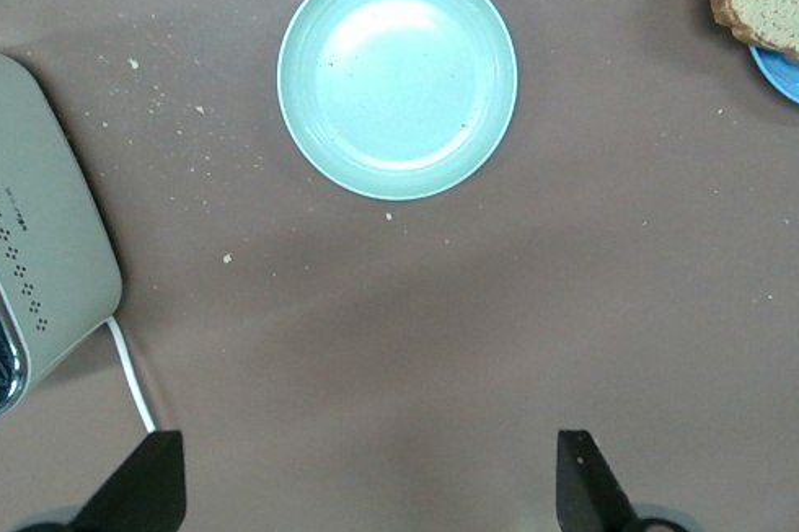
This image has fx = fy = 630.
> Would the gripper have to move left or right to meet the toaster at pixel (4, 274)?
Left for the toaster at pixel (4, 274).
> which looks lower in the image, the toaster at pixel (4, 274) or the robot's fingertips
The robot's fingertips are lower in the image.
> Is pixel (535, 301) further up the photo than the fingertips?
Yes.
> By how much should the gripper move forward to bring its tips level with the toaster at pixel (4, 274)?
The toaster at pixel (4, 274) is 23.6 cm ahead.
